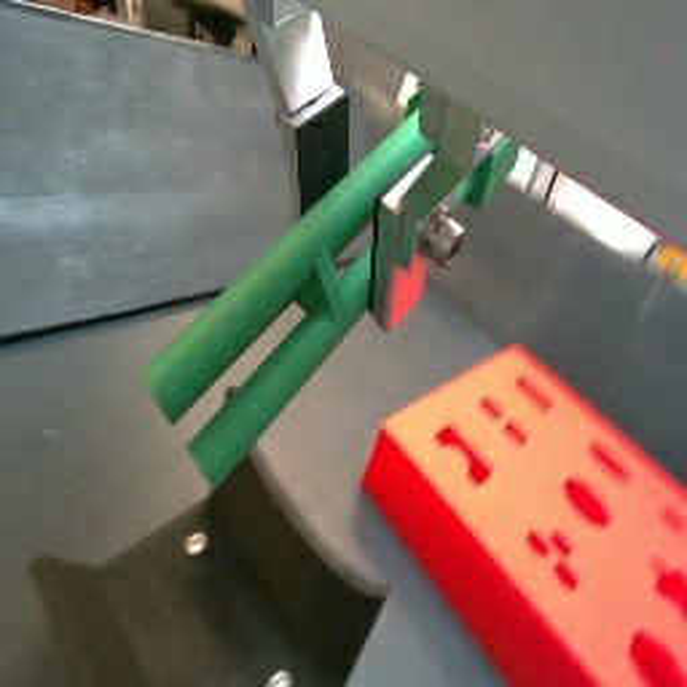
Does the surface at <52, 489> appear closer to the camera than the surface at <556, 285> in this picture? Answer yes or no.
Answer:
yes
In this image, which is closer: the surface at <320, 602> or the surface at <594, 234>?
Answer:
the surface at <320, 602>
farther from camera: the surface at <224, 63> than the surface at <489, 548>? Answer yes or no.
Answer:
yes
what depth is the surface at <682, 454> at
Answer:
45.1 centimetres
